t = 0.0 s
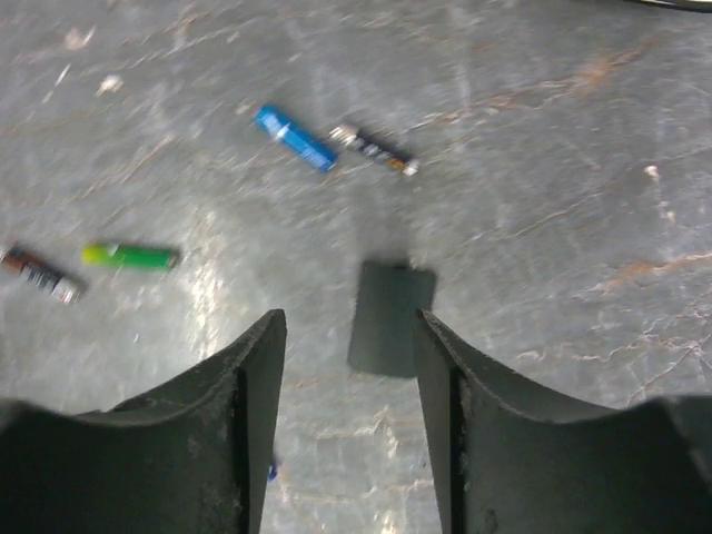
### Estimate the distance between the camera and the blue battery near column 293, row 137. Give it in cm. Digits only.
20.1

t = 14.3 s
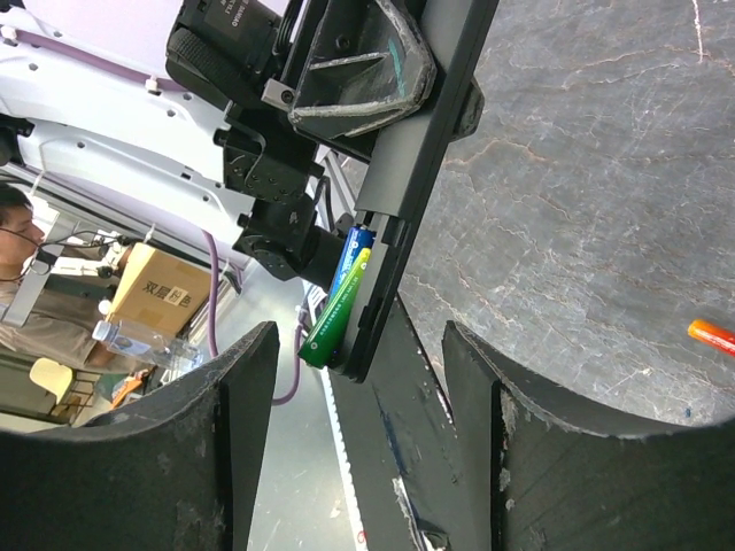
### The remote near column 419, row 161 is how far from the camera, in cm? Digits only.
13.9

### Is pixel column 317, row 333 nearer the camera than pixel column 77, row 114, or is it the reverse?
pixel column 317, row 333

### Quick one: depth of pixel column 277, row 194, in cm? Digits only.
35.5

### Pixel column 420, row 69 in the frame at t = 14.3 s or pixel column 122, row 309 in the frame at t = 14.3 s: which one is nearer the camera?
pixel column 420, row 69 in the frame at t = 14.3 s

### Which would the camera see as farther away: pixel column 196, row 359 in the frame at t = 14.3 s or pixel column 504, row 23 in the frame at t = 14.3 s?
pixel column 196, row 359 in the frame at t = 14.3 s

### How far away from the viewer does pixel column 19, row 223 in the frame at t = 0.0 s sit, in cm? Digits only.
21.7

